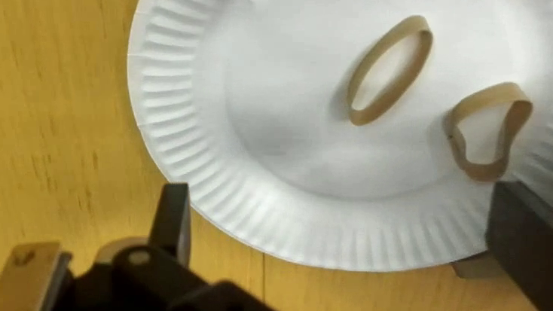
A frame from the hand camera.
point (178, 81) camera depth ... 26.8 cm
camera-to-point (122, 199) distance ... 32.8 cm
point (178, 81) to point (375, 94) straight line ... 9.6 cm
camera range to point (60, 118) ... 29.6 cm
